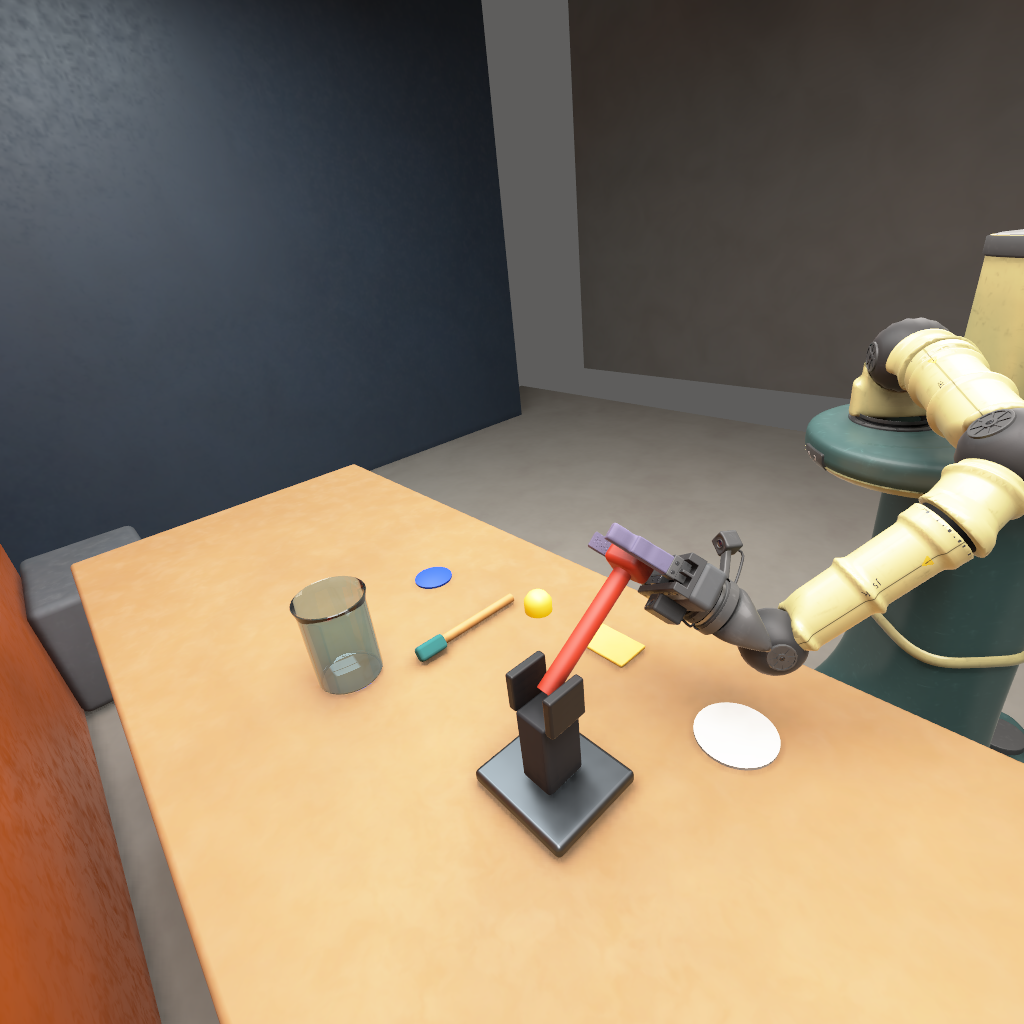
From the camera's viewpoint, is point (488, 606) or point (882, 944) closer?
point (882, 944)

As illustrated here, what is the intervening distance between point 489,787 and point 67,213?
3215mm

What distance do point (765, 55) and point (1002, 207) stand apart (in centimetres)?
187.1

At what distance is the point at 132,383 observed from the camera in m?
2.842

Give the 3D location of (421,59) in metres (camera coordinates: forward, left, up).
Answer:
(3.375, 0.556, 2.781)

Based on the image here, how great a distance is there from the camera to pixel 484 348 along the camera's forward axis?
168.98 inches

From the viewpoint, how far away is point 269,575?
1.150m

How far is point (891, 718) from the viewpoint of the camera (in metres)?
0.680

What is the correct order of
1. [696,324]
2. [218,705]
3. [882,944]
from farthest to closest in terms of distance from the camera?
[696,324]
[218,705]
[882,944]

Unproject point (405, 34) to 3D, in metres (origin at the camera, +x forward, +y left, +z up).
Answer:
(3.274, 0.635, 2.847)

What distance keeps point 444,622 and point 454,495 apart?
2.458 meters

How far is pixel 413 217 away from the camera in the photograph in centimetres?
361.5

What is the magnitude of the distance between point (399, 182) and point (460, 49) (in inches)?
37.54

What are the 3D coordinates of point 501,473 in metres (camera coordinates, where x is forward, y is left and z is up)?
(3.612, 0.069, 0.253)

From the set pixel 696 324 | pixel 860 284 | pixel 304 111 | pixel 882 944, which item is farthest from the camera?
pixel 696 324

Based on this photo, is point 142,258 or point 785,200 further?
point 785,200

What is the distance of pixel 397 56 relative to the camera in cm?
327.7

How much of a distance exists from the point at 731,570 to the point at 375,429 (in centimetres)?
255.0

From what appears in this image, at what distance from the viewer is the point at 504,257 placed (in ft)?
13.734

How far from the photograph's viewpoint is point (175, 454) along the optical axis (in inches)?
120.52

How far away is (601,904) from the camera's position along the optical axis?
0.527 m

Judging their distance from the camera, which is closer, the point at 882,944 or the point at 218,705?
the point at 882,944

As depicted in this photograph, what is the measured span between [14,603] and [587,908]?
2.053m
